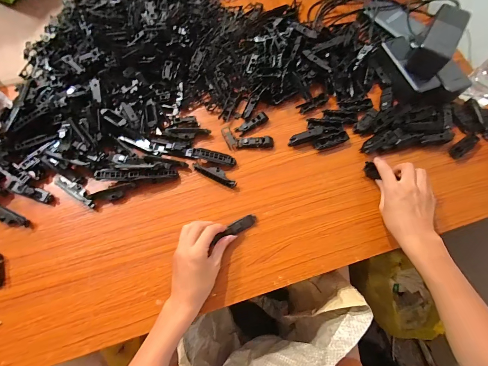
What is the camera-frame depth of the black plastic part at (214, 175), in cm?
43.0
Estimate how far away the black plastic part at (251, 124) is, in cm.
46.6
